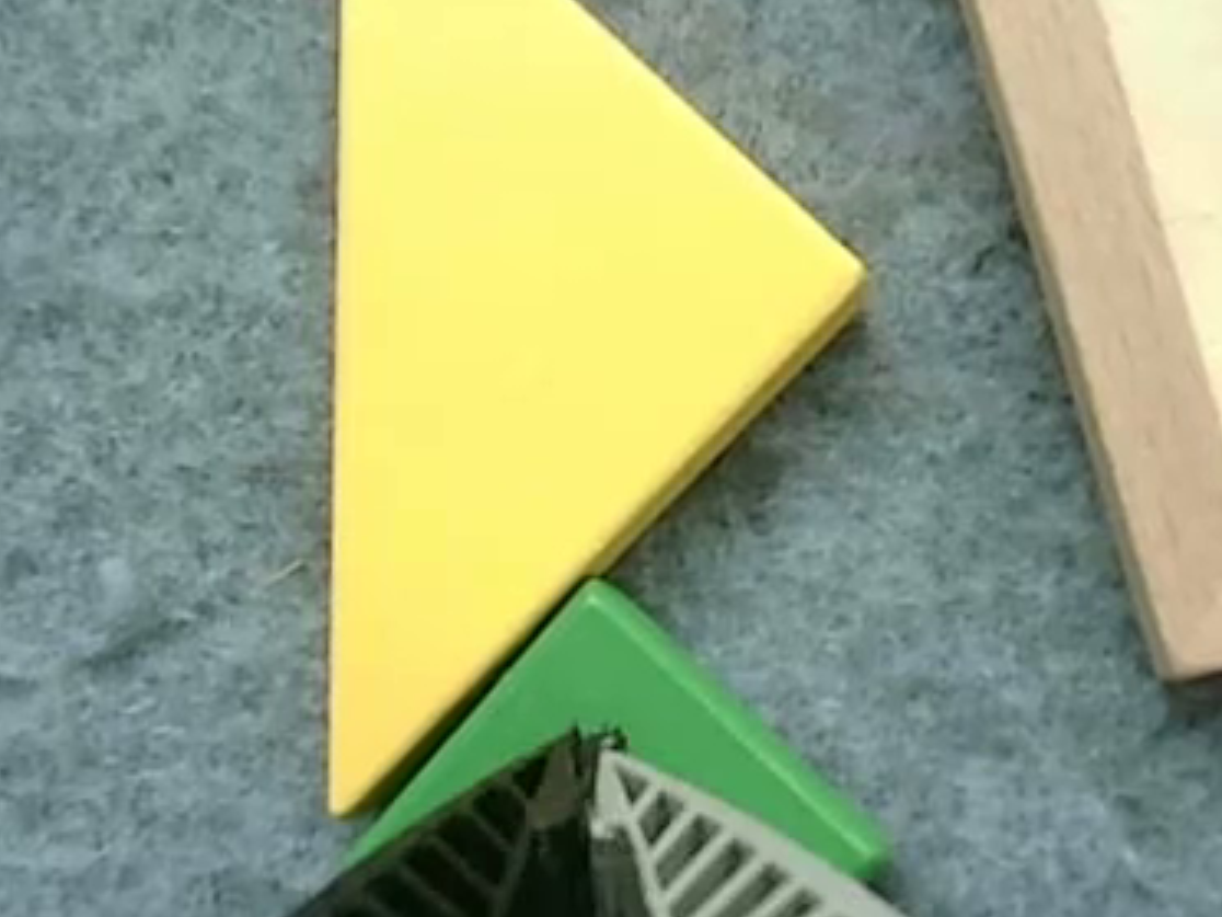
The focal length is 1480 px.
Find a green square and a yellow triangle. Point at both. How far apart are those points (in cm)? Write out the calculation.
Green square: at (602, 668), depth ≈ 13.3 cm
Yellow triangle: at (579, 290), depth ≈ 13.7 cm
Offset across the image ≈ 3.5 cm
Depth offset = 13.7 - 13.3 = 0.4 cm
Straight-line distance = √(offset across the image² + depth offset²) = √(3.5² + 0.4²) = 3.5 cm
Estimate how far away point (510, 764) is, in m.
0.12
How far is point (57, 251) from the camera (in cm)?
15.7
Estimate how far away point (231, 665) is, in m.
0.15
